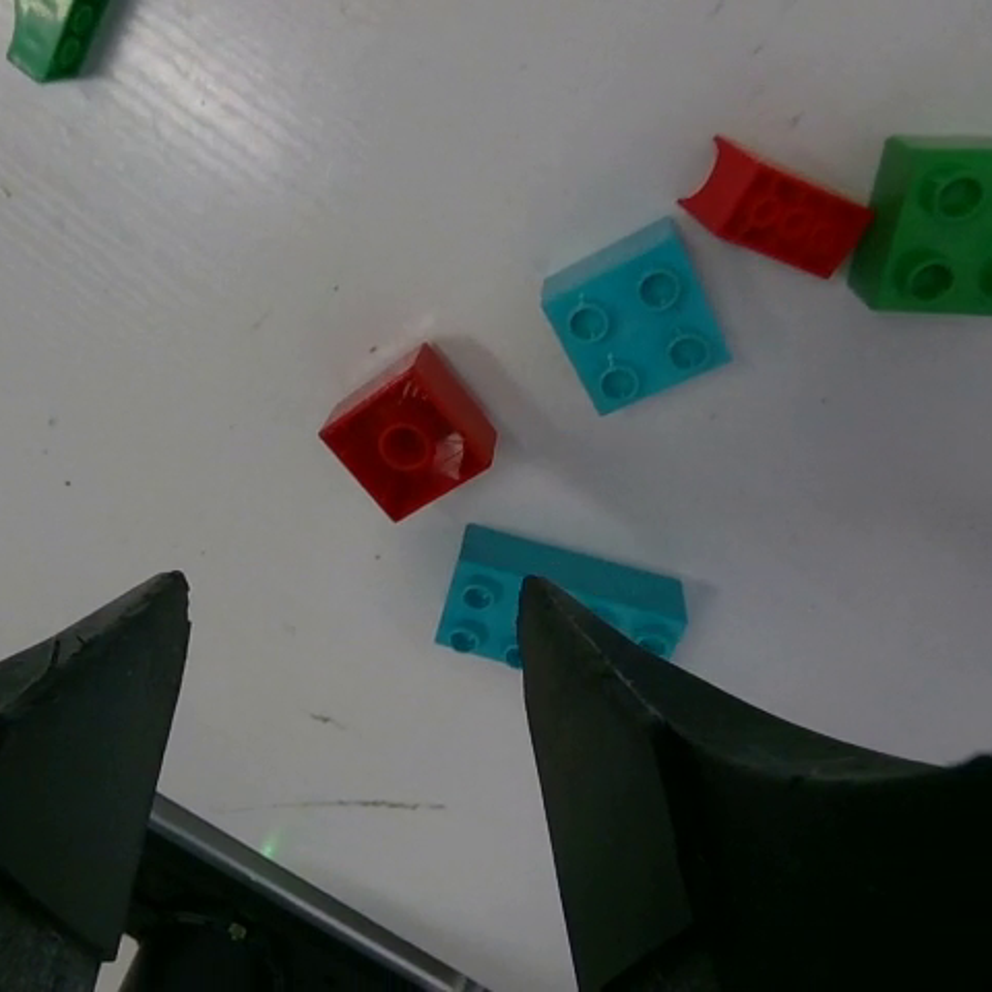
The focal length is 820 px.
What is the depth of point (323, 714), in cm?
29.0
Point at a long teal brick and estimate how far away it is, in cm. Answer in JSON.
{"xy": [571, 569], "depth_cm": 22.7}
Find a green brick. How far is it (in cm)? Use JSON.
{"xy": [951, 224], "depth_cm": 15.3}
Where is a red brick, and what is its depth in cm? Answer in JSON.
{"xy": [408, 430], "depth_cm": 20.4}
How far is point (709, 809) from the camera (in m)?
0.061
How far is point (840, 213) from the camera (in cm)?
16.7
